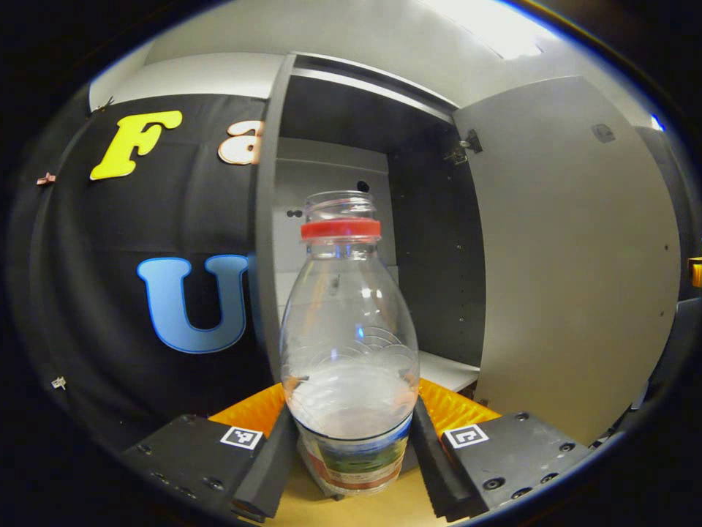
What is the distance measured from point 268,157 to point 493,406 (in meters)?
0.56

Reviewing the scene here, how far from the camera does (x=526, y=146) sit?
0.25 m

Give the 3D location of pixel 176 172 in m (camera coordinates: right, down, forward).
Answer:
(-0.516, -0.309, 0.500)

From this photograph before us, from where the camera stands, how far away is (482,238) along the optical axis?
363 mm

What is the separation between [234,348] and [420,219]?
608 millimetres

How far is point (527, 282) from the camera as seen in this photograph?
11.23 inches

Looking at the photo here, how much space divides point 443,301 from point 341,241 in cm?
43.6

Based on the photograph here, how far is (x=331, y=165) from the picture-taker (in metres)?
0.54

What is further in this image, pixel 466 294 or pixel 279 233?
pixel 279 233

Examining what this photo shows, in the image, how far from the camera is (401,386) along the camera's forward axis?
79mm

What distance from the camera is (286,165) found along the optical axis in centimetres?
49.3

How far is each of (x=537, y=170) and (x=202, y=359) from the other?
33.93 inches

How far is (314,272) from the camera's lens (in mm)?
87

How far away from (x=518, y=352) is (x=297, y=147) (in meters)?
0.68

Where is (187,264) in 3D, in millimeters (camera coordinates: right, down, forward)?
(-431, 2, 509)

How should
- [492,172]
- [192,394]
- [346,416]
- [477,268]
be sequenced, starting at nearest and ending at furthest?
[346,416] < [492,172] < [477,268] < [192,394]

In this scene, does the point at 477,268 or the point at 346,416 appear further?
the point at 477,268

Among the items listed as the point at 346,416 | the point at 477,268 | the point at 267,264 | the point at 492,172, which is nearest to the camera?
the point at 346,416

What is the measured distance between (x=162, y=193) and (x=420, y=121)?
2.276ft

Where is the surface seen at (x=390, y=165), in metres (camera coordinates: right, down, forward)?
(0.110, -0.313, 0.602)

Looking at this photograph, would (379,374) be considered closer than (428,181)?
Yes

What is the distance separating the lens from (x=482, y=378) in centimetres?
34.7

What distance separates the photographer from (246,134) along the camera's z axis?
62.4 cm
